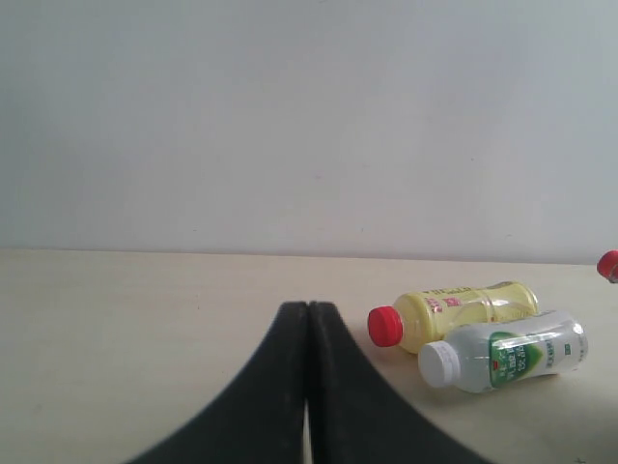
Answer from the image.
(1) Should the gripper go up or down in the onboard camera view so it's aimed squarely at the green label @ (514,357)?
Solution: down
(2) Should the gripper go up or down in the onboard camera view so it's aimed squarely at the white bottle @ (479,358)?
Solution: down
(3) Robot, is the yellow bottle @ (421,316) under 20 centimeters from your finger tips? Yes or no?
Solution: no
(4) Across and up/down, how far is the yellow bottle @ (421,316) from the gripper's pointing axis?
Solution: right: 11.6 centimeters / down: 20.1 centimeters
